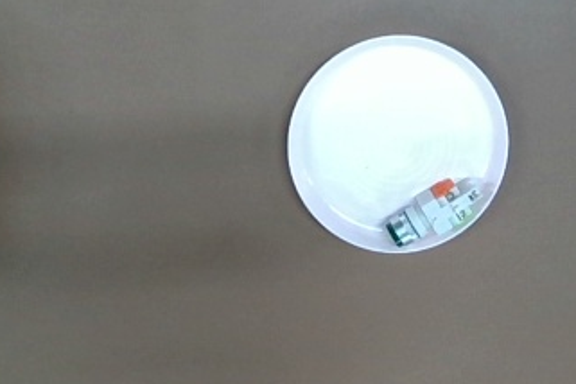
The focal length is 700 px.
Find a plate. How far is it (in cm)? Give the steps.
Position in the image: (401, 113)
Opposite edges: (288, 144), (508, 144)
Size in the image = 508 - 288 = 220 px
Actual size ≈ 18.6 cm
Depth = focal length * actual size / size in the image = 700 * 18.6 / 220 = 59.2 cm
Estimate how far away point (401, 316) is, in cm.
63.1
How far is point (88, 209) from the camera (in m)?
0.616
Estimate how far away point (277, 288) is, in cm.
62.7
